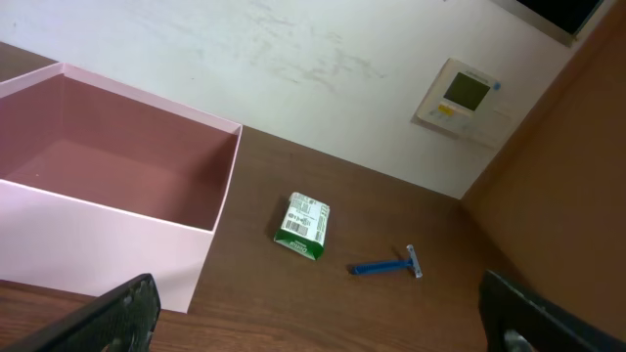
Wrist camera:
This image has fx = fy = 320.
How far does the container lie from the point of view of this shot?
20.9 cm
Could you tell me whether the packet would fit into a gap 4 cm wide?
no
